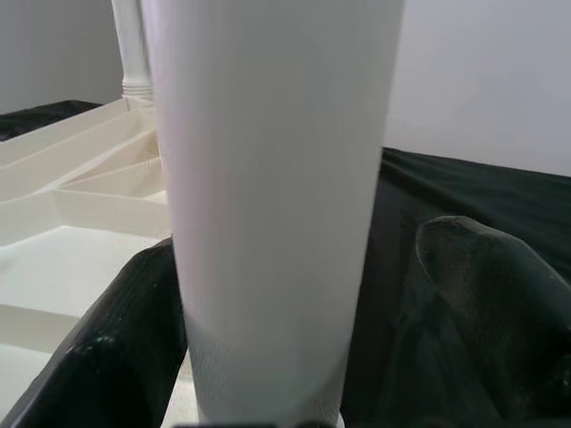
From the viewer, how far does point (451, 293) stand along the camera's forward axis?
0.082 metres

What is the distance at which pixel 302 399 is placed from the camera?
7.4 centimetres

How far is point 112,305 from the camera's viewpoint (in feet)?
0.209

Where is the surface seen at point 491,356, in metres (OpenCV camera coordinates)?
(0.039, 0.028, 0.069)

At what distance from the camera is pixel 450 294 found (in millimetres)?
83

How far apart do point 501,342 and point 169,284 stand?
0.206 feet

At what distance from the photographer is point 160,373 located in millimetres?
67

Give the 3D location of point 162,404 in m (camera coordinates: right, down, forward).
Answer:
(-0.024, 0.038, 0.069)

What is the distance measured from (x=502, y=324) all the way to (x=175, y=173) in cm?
6.3

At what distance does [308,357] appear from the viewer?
0.067 meters

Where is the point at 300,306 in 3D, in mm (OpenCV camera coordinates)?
(2, 16, 61)

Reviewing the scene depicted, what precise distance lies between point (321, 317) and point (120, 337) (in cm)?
3.4

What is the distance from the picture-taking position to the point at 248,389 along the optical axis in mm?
70

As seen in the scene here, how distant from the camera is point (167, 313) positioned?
69 mm

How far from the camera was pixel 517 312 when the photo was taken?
0.206ft
